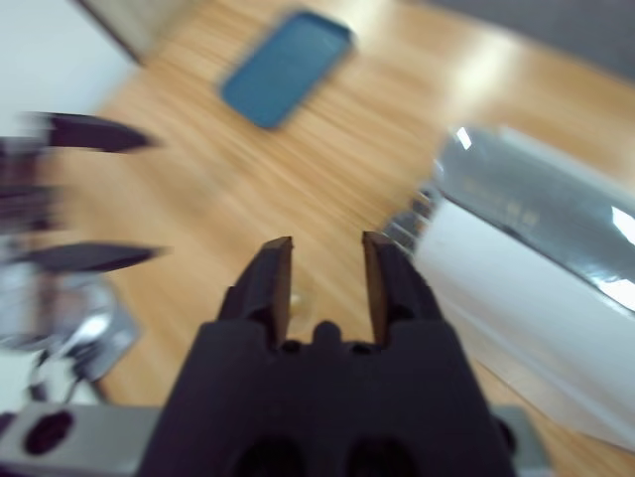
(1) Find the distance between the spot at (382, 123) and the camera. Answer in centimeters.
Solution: 45.5
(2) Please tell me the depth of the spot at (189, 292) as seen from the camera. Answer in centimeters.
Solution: 44.3
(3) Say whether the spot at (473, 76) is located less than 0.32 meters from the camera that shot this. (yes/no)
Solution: No.
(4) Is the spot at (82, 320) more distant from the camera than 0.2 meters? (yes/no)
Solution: Yes.
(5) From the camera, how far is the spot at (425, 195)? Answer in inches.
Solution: 8.4
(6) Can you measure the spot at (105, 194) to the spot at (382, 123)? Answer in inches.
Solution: 20.2
